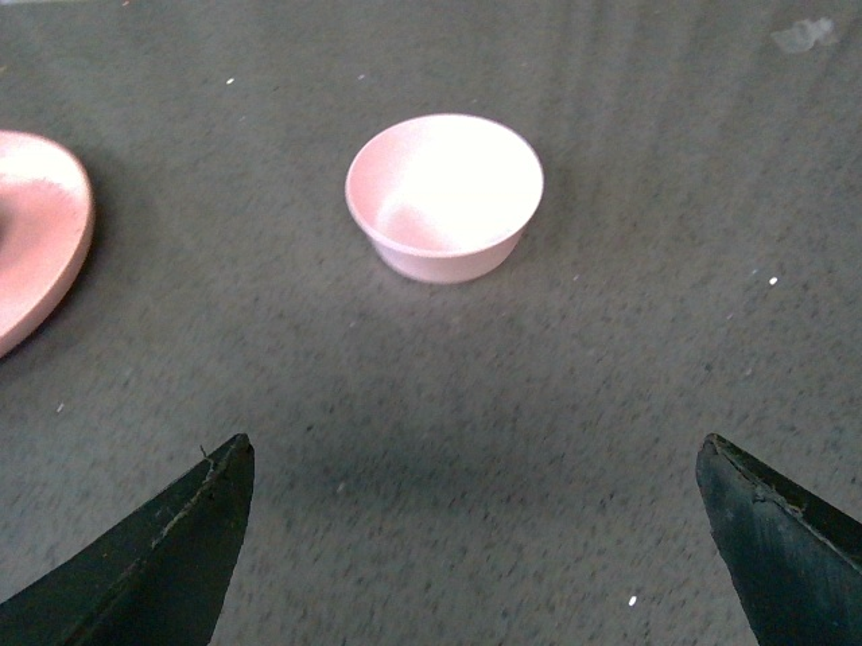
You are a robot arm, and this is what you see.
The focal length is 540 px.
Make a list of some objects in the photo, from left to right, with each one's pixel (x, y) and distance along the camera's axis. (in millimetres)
1. pink plate: [46, 214], 387 mm
2. pink bowl: [441, 198], 380 mm

